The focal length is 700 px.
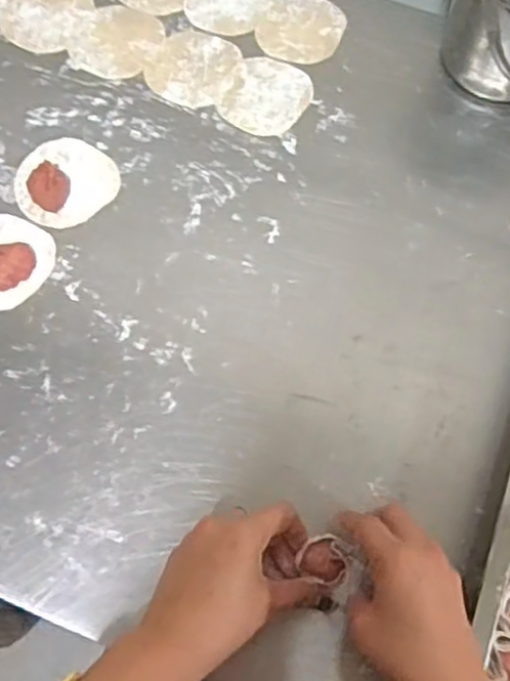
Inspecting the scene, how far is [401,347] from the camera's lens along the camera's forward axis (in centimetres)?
54.1

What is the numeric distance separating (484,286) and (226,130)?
0.850 feet

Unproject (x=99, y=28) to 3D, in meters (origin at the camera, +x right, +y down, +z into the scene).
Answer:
(-0.144, -0.290, 0.644)

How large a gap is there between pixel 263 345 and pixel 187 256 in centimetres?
9.9

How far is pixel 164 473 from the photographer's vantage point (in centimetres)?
51.0

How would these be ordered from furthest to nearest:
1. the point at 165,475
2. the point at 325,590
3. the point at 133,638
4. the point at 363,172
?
the point at 363,172 > the point at 165,475 > the point at 325,590 > the point at 133,638

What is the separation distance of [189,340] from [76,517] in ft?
0.501

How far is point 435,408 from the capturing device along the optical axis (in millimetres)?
528

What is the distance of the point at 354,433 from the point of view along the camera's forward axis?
522mm

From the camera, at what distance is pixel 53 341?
21.56 inches

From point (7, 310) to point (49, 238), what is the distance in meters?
0.069

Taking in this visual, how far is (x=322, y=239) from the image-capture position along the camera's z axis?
1.880 feet

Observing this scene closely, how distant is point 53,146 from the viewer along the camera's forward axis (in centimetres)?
60.5

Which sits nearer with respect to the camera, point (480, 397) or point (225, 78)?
point (480, 397)

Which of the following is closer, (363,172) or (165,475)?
(165,475)

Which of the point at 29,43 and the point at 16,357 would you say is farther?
the point at 29,43

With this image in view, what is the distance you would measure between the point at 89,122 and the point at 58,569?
371 millimetres

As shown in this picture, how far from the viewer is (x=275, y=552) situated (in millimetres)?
477

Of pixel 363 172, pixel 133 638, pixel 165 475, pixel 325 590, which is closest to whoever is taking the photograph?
pixel 133 638

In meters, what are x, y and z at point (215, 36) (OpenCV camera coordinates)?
(-0.037, -0.282, 0.638)

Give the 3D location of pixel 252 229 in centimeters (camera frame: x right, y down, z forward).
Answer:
(-0.2, -9.2, 57.3)

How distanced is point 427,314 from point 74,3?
441mm

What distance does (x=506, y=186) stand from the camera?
1.935ft
